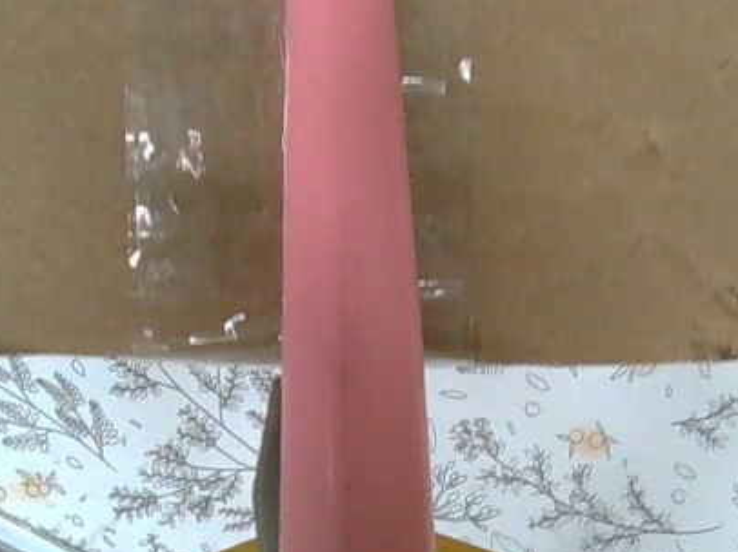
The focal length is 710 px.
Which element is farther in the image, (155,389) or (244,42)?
(155,389)

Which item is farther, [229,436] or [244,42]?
[229,436]

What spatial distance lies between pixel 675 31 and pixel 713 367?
201 mm

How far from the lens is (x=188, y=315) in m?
0.128

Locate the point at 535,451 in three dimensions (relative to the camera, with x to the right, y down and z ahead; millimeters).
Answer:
(67, 71, 288)

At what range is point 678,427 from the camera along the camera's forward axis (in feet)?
0.975

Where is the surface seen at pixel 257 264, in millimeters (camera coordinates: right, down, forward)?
(-20, -2, 129)

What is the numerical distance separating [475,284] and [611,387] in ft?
0.591

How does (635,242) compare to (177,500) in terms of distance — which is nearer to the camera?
(635,242)

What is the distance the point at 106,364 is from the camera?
255 mm

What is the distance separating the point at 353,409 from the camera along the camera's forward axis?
0.060 meters

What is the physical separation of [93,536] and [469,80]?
22.7 centimetres

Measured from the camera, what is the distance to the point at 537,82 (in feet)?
0.436

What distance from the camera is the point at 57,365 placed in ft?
0.828

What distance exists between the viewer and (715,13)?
0.445 feet

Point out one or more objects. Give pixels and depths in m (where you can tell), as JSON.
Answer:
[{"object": "clear tape", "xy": [191, 140]}, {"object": "box", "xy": [593, 104], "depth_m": 0.134}, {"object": "pink cutter", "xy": [346, 320], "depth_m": 0.064}]

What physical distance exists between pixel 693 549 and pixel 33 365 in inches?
11.11

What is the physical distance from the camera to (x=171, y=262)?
0.422ft
